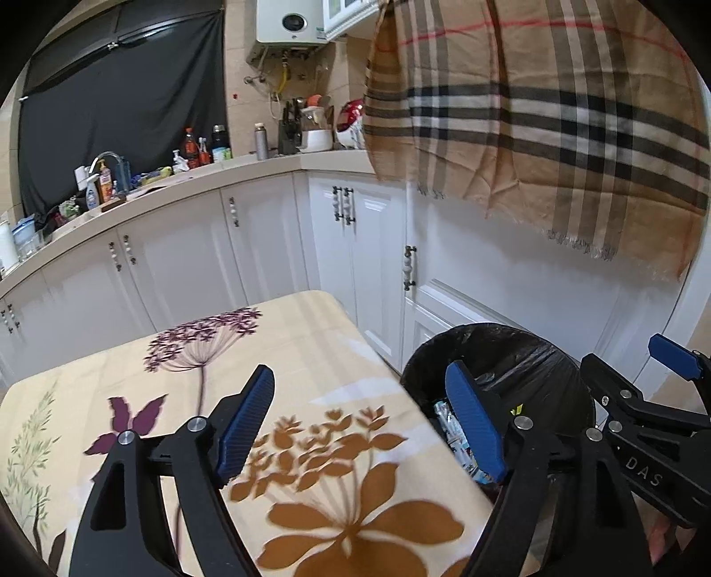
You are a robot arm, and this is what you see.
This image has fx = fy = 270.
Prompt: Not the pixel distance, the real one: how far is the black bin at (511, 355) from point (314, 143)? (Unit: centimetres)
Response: Approximately 115.2 cm.

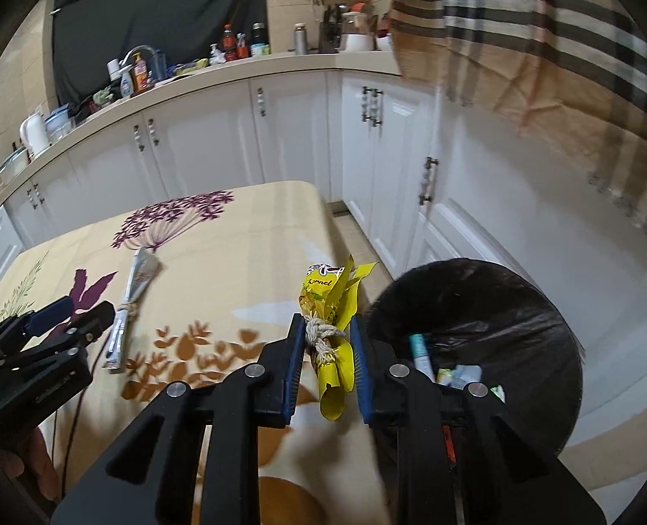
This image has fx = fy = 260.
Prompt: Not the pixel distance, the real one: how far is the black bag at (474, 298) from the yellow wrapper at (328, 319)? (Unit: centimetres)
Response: Approximately 27.4 cm.

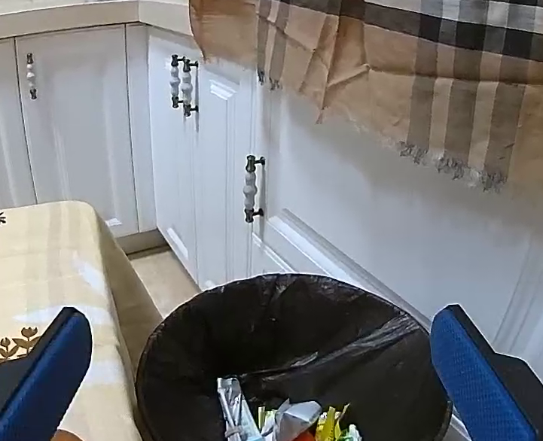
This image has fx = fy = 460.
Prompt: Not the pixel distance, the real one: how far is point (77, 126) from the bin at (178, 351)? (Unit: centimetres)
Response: Approximately 90.7 cm.

